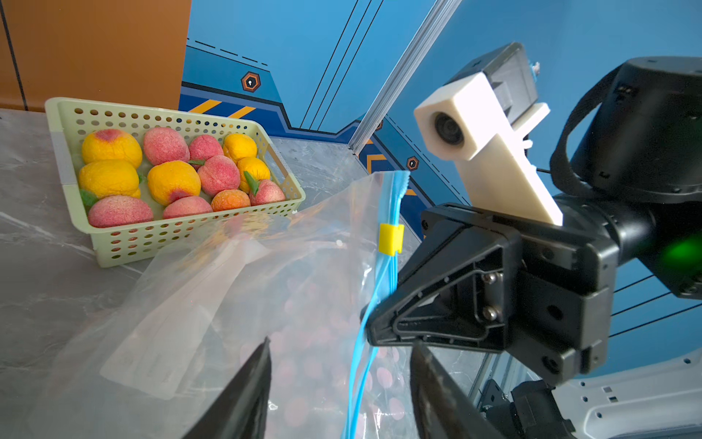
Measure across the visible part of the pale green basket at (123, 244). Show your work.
Real size ≈ 30.7 cm
Opposite edges: (62, 186), (269, 138)
Size in pixels = √((269 - 62)² + (186 - 138)²) = 212 px
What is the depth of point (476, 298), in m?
0.136
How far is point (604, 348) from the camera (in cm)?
11.7
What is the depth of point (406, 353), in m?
0.459
